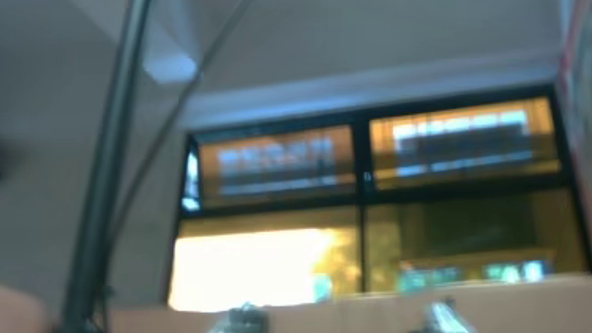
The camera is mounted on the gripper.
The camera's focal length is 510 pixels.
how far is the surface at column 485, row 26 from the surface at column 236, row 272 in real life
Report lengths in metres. They're about 2.15 metres apart.
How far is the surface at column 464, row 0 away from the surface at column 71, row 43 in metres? roughly 2.62 metres
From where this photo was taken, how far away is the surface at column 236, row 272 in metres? I'd estimate 3.36 metres.
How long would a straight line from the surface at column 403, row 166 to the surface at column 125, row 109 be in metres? Estimated: 2.97 metres.
